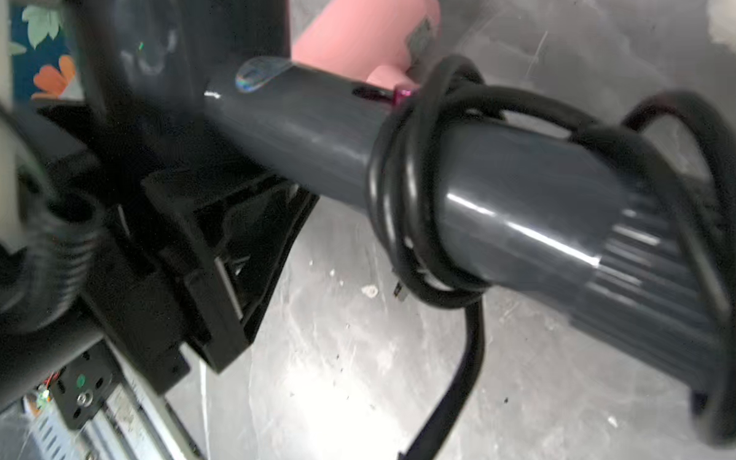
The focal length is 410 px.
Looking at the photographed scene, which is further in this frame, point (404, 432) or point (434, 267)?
point (404, 432)

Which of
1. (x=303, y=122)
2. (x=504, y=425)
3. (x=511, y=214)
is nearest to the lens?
(x=511, y=214)

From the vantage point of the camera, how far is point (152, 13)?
12.4cm

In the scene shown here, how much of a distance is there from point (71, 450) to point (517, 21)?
21.18 inches

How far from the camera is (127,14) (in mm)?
123

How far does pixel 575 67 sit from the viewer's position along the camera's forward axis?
31.1 centimetres

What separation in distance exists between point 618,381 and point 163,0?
289 millimetres

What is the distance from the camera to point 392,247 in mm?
101

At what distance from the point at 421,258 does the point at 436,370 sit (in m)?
0.211

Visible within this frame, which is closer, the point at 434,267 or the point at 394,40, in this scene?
the point at 434,267

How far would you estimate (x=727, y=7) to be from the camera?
232 mm

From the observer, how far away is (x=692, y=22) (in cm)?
29.1

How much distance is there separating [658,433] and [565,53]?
0.245m

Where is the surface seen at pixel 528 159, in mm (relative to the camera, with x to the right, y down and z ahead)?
(35, -14, 93)

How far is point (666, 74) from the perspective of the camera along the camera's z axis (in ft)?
0.944

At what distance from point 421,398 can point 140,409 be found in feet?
0.876

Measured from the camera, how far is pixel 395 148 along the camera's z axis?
9.9cm

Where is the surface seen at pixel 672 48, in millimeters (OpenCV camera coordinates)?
(205, -113, 291)

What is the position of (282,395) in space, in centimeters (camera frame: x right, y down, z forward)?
(-6.8, 12.5, 32.5)

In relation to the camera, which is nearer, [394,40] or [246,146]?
[246,146]

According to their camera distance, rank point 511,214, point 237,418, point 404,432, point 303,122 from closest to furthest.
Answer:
point 511,214 < point 303,122 < point 404,432 < point 237,418

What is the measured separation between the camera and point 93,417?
0.385 meters

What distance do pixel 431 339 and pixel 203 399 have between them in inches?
8.18
